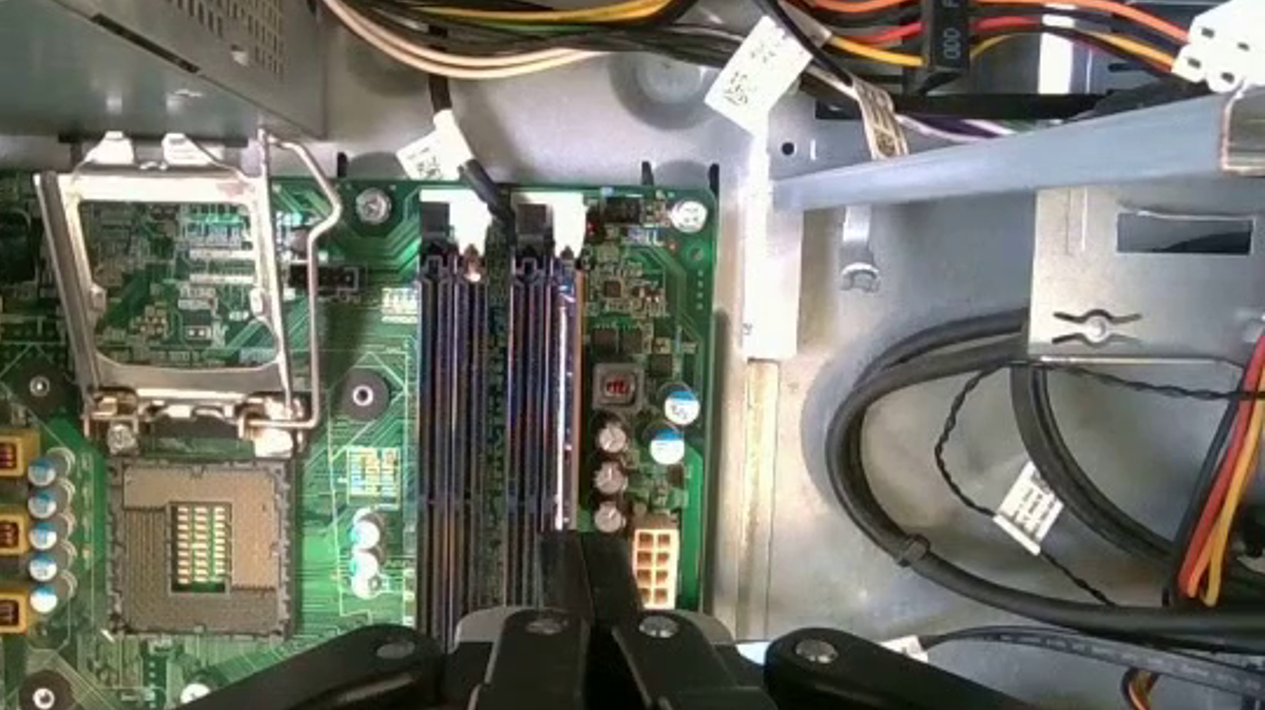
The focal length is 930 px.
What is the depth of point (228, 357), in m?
0.212
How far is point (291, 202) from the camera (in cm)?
21.0
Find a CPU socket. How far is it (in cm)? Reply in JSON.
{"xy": [202, 544], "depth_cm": 21.6}
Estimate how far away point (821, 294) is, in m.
0.229
